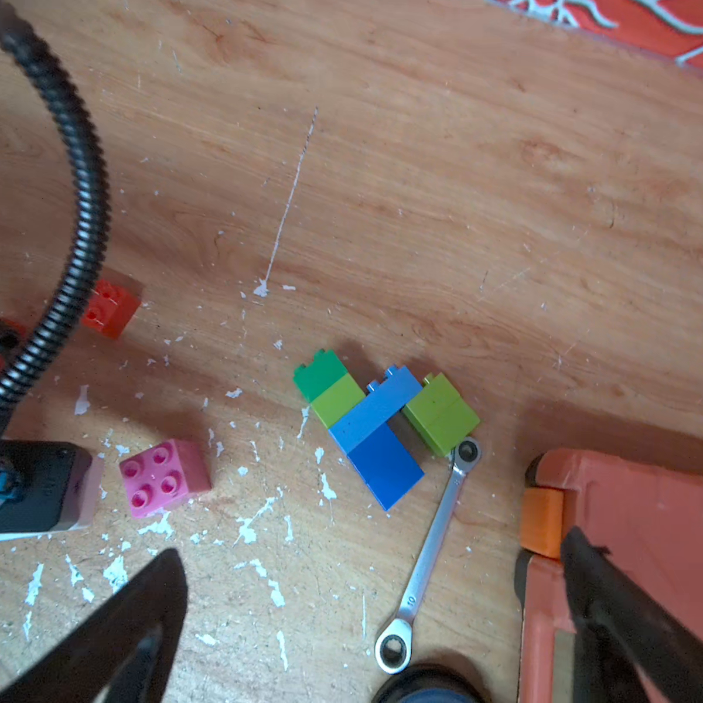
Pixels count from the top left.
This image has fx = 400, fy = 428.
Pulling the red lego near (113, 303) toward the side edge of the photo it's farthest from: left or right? Right.
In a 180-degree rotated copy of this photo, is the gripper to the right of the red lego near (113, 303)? No.
